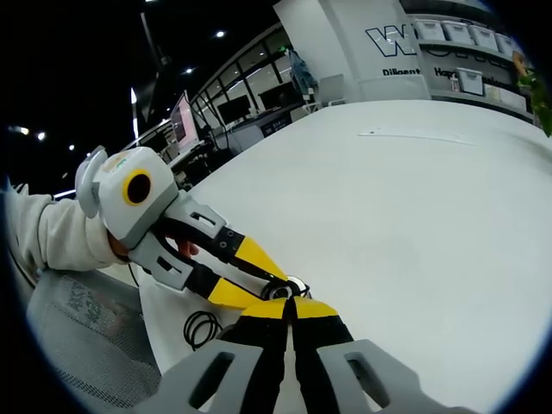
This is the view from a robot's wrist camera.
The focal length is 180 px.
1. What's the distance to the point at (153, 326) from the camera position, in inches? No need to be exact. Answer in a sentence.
In this image, the depth of the point at (153, 326) is roughly 6 in.
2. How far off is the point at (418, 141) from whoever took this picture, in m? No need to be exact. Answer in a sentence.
The depth of the point at (418, 141) is 0.28 m.
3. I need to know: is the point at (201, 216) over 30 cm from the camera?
No
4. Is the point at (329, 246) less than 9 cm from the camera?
No
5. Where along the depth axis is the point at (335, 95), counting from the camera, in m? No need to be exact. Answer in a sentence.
The distance from the camera to the point at (335, 95) is 1.86 m.
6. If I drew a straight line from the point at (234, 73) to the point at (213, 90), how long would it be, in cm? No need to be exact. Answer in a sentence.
Measured in 3D, the distance from the point at (234, 73) to the point at (213, 90) is 100 cm.
